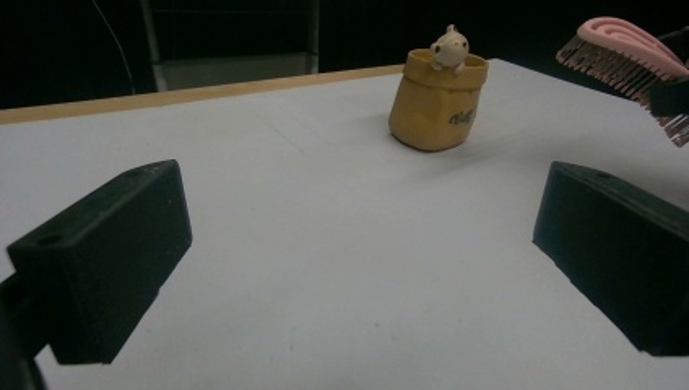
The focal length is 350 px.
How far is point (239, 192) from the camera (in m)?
0.252
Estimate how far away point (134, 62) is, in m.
1.406
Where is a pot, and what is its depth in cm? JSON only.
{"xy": [439, 101], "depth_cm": 30.3}
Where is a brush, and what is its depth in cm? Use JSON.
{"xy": [626, 49], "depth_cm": 22.8}
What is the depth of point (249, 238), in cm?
21.5
